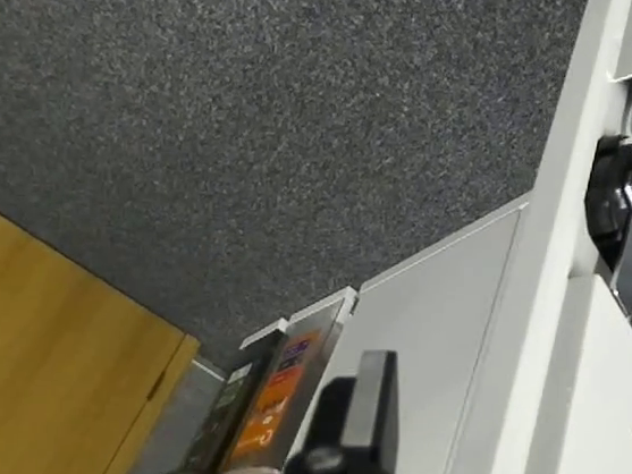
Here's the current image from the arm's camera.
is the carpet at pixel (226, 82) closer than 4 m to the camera yes
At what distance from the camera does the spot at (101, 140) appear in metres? 2.21 m
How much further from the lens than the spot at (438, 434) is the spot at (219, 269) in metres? 1.06 m
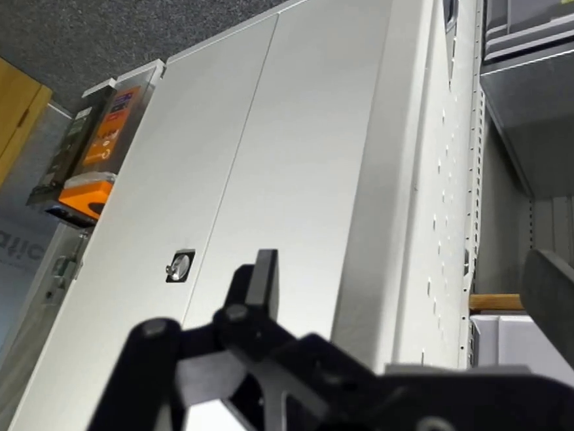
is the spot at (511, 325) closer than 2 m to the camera yes
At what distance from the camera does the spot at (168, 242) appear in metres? 1.35 m
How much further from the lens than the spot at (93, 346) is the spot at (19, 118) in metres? 1.02 m
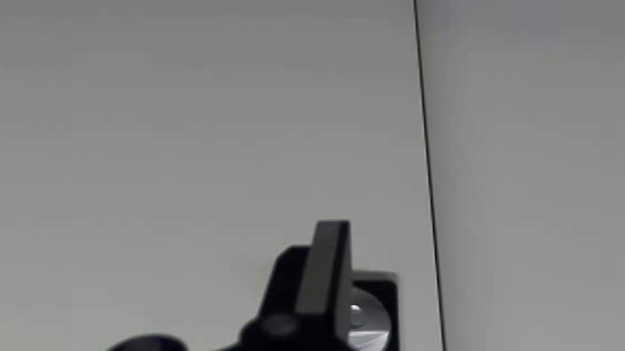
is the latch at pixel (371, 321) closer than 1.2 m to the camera yes
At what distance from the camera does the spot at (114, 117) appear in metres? 0.74 m
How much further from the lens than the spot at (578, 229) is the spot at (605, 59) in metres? 0.19 m
